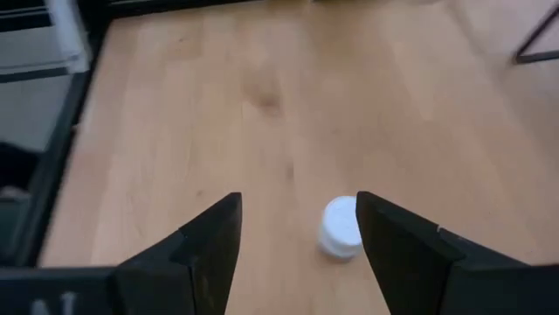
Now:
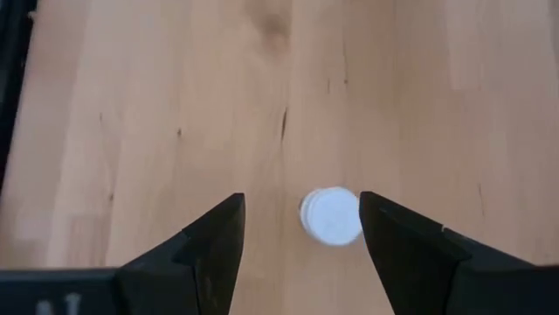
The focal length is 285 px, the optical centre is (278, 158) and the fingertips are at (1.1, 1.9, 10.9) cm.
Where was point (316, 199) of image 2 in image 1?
[326, 213]
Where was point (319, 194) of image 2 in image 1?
[328, 209]
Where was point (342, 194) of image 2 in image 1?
[345, 201]
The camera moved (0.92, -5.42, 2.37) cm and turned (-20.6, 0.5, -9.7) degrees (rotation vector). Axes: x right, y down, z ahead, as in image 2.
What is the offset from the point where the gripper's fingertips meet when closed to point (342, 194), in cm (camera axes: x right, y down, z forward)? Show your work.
Match in image 1: (345, 201)
Lens distortion: small
Without the rotation = (345, 201) rotated by (20.6, -0.5, 9.7) degrees = (343, 108)
Shift in y = 108 − 194 = -86 px
Pixels from centre = 108 − 158 = -50 px
Depth = (focal length × move down − pixels from centre × move ahead) ÷ shift = (285 × (-5.42) − (-50) × 2.37) ÷ (-86) = (-1544.7 − (-118.5)) ÷ (-86) = -1426.2 ÷ (-86) = 16.6 cm
Right of the camera = (x − centre x) × depth ÷ focal length = (342 − 278) × 16.6 ÷ 285 = 3.7 cm
Down from the camera = (y − centre y) × depth ÷ focal length = (194 − 158) × 16.6 ÷ 285 = 2.1 cm
From the fingertips = (right, down, depth) − fingertips = (3.7, 2.1, 16.6) − (1.1, 1.9, 10.9) = (2.6, 0.2, 5.7) cm
Is that point where the fingertips would close? no
